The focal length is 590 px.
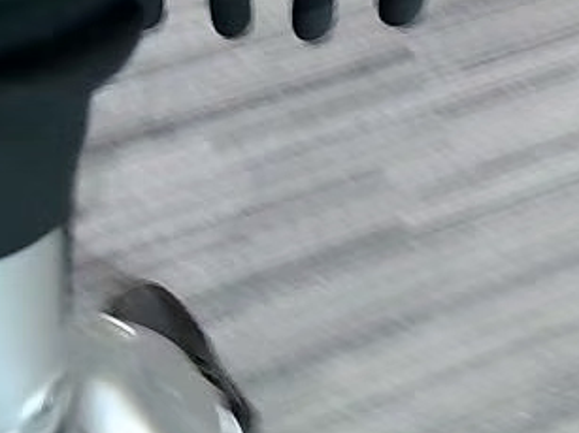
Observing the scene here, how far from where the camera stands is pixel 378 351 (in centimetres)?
57.5

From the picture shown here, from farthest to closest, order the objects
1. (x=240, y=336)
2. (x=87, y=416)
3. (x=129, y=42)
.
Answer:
(x=240, y=336) → (x=87, y=416) → (x=129, y=42)

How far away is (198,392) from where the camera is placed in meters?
0.34

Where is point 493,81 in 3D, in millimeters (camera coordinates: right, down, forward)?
(214, -144, 630)

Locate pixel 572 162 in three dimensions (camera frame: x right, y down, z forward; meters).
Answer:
(0.290, -0.057, 0.625)

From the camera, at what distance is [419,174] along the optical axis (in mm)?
606

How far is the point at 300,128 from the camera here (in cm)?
59.9

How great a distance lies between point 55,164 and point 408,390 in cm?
53.9

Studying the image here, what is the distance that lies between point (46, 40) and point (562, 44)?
0.69 m

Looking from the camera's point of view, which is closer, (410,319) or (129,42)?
(129,42)

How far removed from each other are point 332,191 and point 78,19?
53.3 cm

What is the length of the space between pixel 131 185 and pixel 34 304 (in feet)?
1.58

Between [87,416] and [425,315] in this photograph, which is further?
[425,315]

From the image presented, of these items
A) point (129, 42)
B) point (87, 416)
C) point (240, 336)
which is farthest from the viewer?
point (240, 336)

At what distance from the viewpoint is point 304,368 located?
56.6 centimetres

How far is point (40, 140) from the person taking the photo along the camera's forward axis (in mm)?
75

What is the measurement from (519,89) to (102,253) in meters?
0.46

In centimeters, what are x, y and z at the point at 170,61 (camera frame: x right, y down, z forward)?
(-12.3, -16.1, 59.6)

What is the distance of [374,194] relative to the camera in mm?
597

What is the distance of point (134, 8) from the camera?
7.0 centimetres

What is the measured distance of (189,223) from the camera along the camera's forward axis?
57.2cm

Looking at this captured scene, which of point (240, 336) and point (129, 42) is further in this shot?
point (240, 336)

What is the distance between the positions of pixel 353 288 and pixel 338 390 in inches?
3.68
